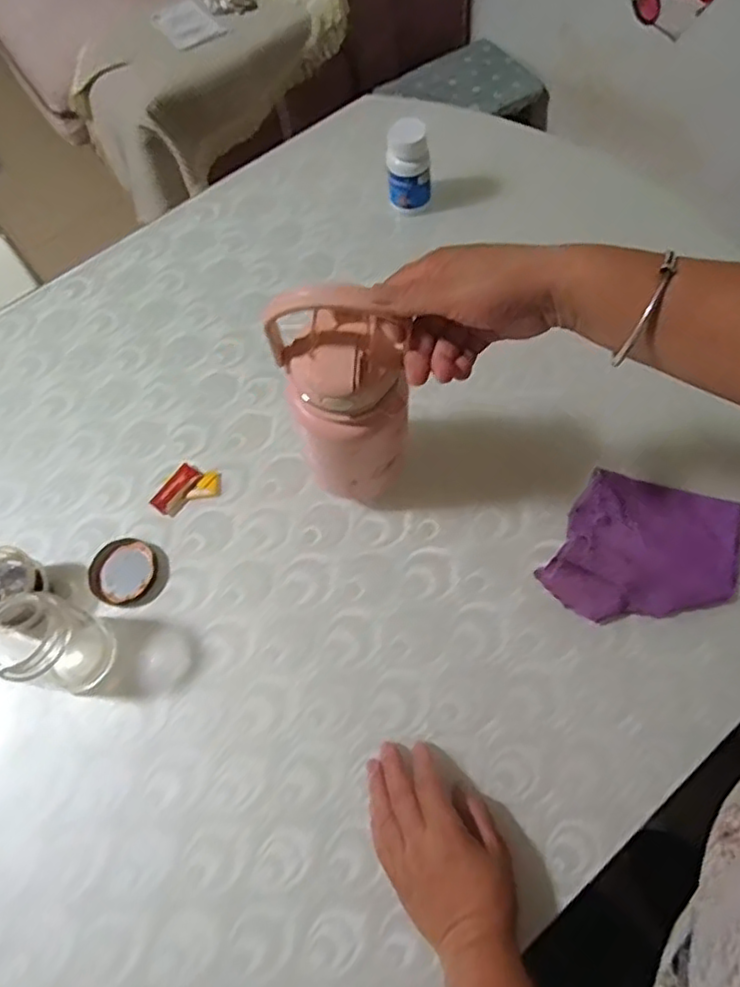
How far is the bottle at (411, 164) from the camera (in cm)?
78.8
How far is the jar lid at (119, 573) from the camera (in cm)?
64.6
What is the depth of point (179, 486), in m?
0.677
